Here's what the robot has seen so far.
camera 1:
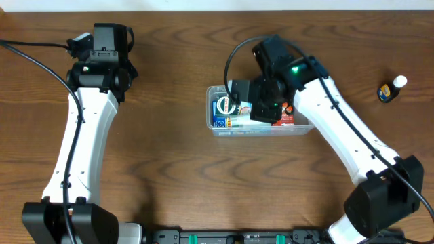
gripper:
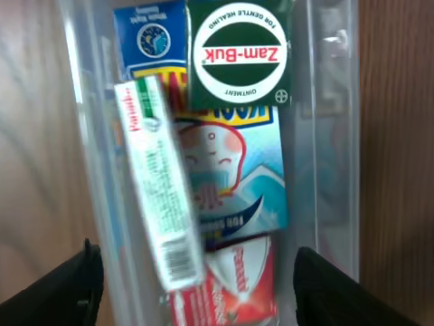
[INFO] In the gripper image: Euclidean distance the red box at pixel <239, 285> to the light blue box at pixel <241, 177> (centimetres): 8.8
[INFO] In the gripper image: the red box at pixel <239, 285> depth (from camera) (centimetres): 23.3
